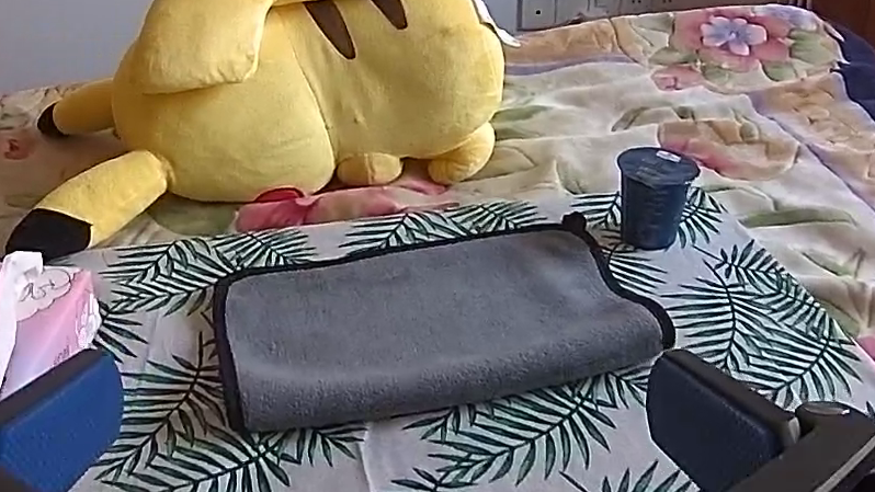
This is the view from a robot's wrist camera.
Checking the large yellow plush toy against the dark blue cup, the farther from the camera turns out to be the large yellow plush toy.
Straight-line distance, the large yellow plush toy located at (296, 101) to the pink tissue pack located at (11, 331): 0.359 m.
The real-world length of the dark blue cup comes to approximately 0.082 m.
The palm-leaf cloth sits 0.427 m from the camera.
